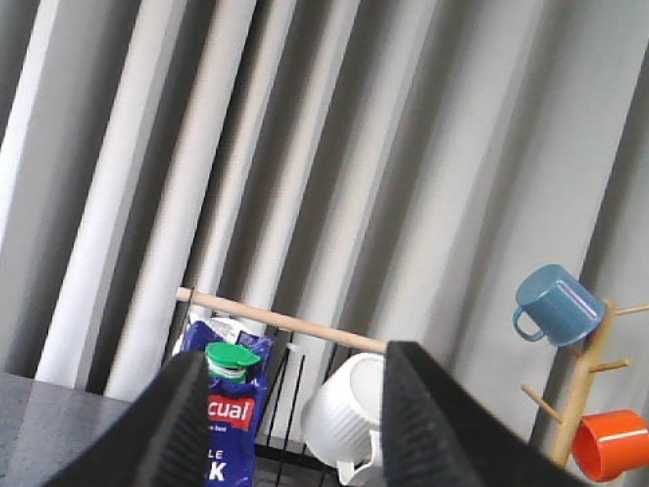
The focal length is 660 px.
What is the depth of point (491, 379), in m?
0.879
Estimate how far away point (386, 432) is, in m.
0.117
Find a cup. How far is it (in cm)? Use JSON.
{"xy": [567, 313], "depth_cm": 75.5}
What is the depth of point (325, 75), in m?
0.837
